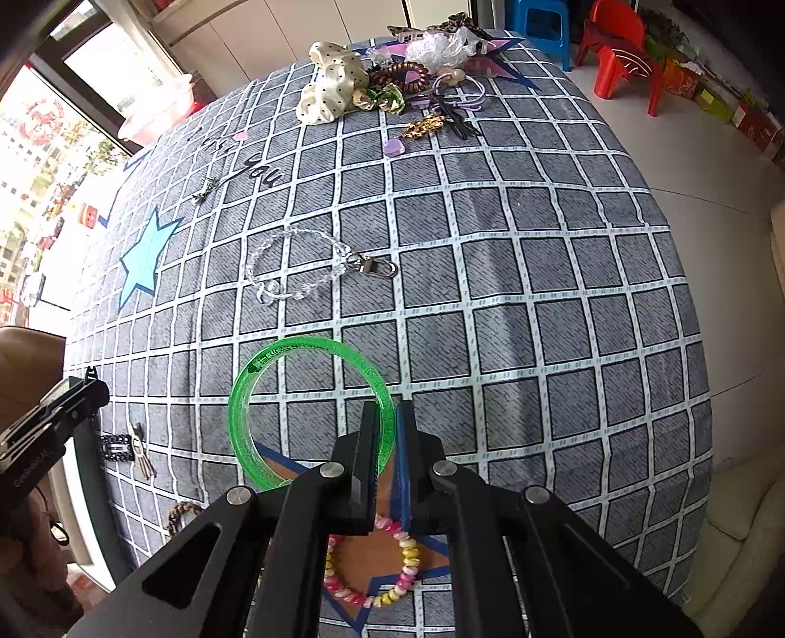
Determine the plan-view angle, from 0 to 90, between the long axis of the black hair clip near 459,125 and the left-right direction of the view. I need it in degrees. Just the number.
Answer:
66
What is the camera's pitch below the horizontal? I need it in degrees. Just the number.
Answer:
72
